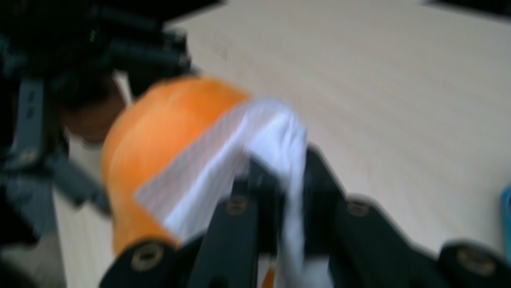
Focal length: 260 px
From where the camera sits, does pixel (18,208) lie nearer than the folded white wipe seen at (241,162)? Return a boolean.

False

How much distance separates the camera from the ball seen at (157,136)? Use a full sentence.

From where the picture was taken, the ball seen at (157,136) is about 4.1 in away.

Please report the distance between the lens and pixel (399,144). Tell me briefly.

From the lens, pixel (399,144) is about 9.5 in away.

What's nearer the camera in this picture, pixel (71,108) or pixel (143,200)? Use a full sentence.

Pixel (71,108) and pixel (143,200) differ in depth, and the closer of them is pixel (143,200).

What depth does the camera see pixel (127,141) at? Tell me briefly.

The z-distance from the camera to pixel (127,141) is 4.2 in.

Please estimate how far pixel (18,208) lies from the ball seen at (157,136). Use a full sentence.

Pixel (18,208) and the ball seen at (157,136) sit about 57.4 in from each other.

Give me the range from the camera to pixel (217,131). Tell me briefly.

Pixel (217,131) lies at roughly 4.2 in from the camera.

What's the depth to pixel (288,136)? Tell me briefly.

In camera coordinates, pixel (288,136) has a depth of 4.1 in.

